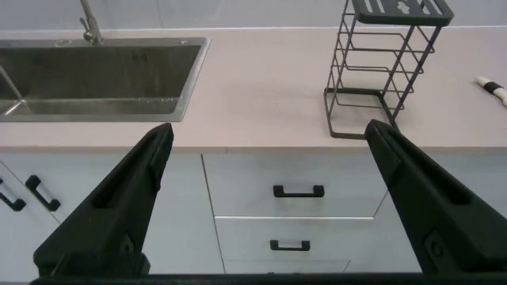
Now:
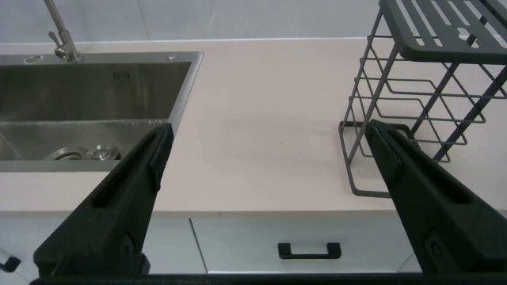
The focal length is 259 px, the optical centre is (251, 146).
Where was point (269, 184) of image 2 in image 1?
[265, 130]
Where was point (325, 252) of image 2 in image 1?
[312, 192]
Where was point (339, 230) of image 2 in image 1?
[323, 171]
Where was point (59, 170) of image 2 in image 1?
[98, 120]
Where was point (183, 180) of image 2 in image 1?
[197, 127]
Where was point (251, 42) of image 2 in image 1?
[252, 31]
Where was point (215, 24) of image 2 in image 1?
[221, 16]
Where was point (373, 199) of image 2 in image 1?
[347, 140]
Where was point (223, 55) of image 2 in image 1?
[227, 41]
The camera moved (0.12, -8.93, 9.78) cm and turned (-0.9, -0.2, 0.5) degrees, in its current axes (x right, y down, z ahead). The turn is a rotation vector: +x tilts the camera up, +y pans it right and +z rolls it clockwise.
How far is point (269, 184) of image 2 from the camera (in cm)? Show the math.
In image 1: (265, 130)
Lens distortion: small
Corrected for the turn = (265, 130) rotated by (0.9, 0.2, -0.5) degrees = (266, 126)
Disparity in y = 126 − 184 = -58 px
Pixels from centre = 126 − 146 = -20 px
Depth = (focal length × move down − pixels from centre × move ahead) ÷ disparity = (259 × (-8.93) − (-20) × 9.78) ÷ (-58) = (-2312.87 − (-195.6)) ÷ (-58) = -2117.27 ÷ (-58) = 36.5 cm
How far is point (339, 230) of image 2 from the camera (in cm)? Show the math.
In image 1: (323, 171)
Lens distortion: small
Corrected for the turn = (323, 171) rotated by (0.9, 0.2, -0.5) degrees = (324, 166)
Disparity in y = 166 − 230 = -64 px
Pixels from centre = 166 − 146 = 20 px
Depth = (focal length × move down − pixels from centre × move ahead) ÷ disparity = (259 × (-8.93) − 20 × 9.78) ÷ (-64) = (-2312.87 − 195.6) ÷ (-64) = -2508.47 ÷ (-64) = 39.2 cm
